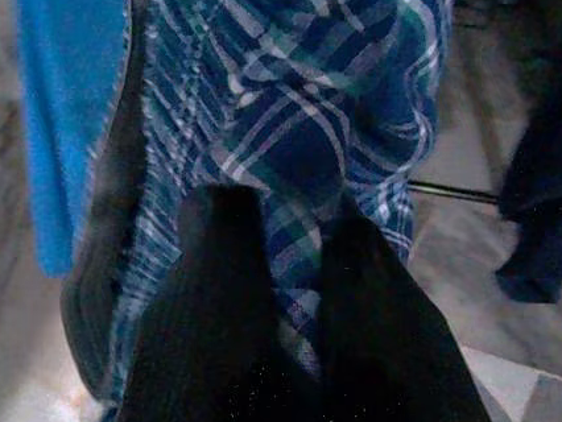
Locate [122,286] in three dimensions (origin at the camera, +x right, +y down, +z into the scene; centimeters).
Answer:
(-4.2, 2.0, 13.8)

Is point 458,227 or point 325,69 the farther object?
point 458,227

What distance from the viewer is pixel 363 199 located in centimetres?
9.3

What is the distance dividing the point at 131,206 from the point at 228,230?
0.07 metres

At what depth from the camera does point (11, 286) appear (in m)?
0.88

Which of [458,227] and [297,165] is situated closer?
[297,165]

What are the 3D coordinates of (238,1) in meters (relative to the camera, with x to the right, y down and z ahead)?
(-0.007, -0.032, 0.080)

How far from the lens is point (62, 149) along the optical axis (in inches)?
16.03

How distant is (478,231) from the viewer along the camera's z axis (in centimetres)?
101.2

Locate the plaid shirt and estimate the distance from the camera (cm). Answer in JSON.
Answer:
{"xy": [309, 49], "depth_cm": 7.7}

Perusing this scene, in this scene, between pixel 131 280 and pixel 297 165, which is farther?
pixel 131 280

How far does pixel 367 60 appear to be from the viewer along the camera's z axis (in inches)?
3.05

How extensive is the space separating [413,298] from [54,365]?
858 mm

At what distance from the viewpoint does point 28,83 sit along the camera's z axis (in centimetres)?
38.6

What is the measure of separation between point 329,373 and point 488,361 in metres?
0.88

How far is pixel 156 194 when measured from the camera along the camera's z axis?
0.12 metres

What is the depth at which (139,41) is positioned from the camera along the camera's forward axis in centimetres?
10.5
